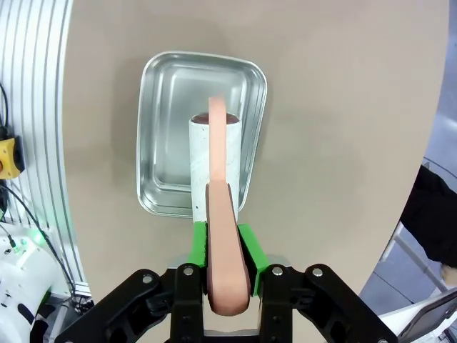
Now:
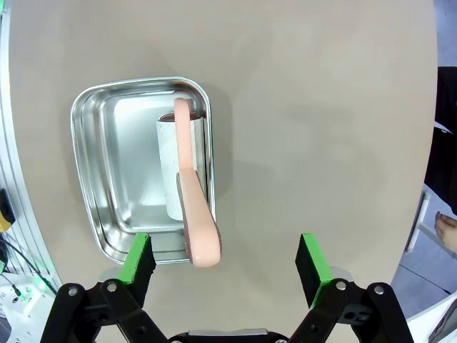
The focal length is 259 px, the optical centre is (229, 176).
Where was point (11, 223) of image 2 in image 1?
[20, 171]
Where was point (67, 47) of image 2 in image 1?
[136, 9]
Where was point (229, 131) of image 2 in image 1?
[268, 115]
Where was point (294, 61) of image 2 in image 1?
[331, 67]
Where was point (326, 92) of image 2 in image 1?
[351, 98]
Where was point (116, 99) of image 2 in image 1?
[177, 66]
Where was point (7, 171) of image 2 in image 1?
[27, 118]
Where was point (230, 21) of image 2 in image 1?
[287, 22]
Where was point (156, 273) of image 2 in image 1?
[174, 232]
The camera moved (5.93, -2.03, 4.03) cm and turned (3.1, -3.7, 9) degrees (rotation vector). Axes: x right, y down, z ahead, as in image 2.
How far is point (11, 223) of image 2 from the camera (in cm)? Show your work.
Same point in image 1: (20, 171)
Lens distortion: too large to triangulate
Depth by eye ≈ 40.5 cm
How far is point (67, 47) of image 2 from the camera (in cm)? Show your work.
Same point in image 1: (136, 9)
Lens distortion: too large to triangulate
Depth by eye ≈ 22.2 cm
